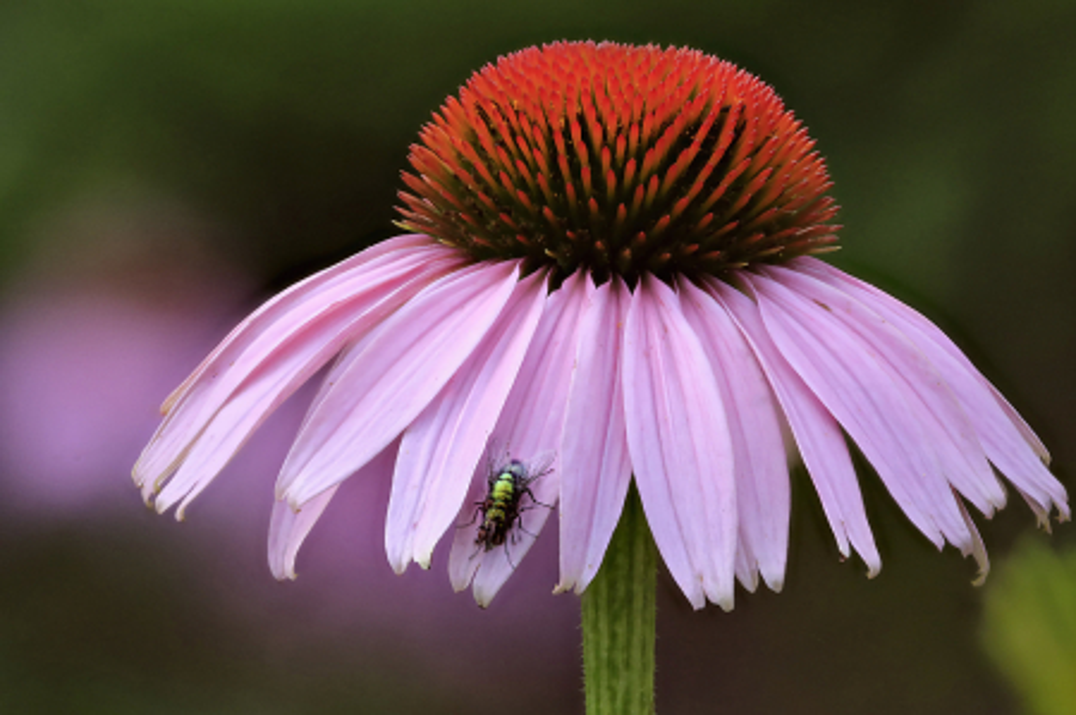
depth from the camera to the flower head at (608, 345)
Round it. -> Around 11 cm
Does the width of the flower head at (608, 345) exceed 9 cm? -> No
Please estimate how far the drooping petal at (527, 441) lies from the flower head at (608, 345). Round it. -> Around 1 cm
